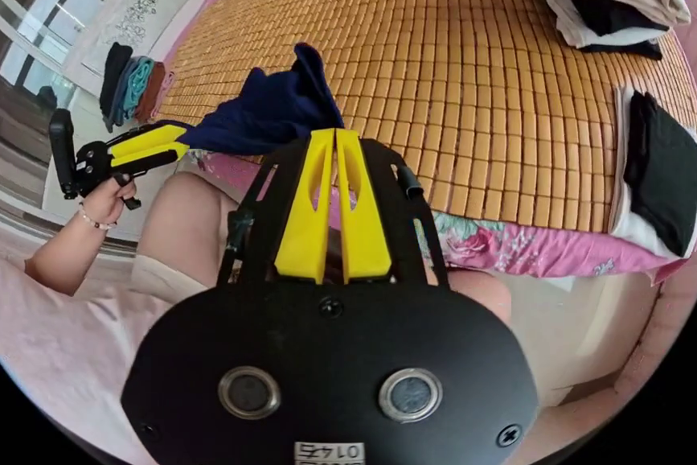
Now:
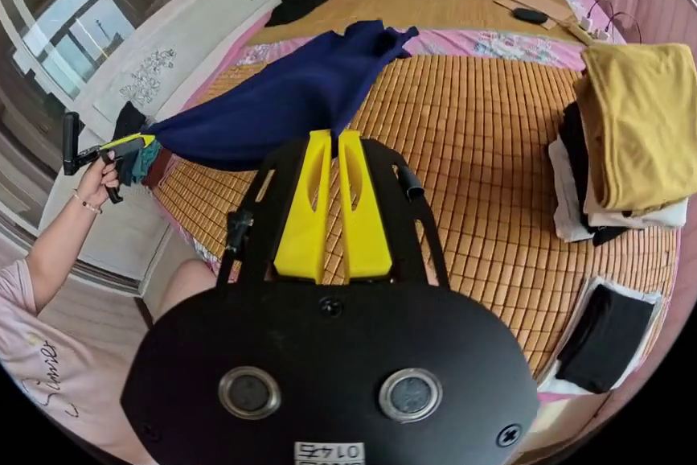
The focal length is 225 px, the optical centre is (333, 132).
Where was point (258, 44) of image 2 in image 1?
out of view
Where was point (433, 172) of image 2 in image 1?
[421, 6]
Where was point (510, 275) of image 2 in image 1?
[530, 83]
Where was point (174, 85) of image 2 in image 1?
[160, 30]
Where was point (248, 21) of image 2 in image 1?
out of view
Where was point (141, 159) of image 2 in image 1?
[132, 90]
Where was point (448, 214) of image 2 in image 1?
[443, 33]
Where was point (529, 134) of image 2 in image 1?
out of view
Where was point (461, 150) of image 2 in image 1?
out of view
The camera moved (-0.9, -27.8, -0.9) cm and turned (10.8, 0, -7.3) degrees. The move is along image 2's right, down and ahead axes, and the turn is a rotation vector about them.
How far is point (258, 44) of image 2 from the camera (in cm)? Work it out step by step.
Same point in image 1: out of view, so can't triangulate
Depth ≈ 148.6 cm
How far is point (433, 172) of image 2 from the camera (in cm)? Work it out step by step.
Same point in image 1: (421, 6)
Lens distortion: too large to triangulate
Depth ≈ 52.5 cm
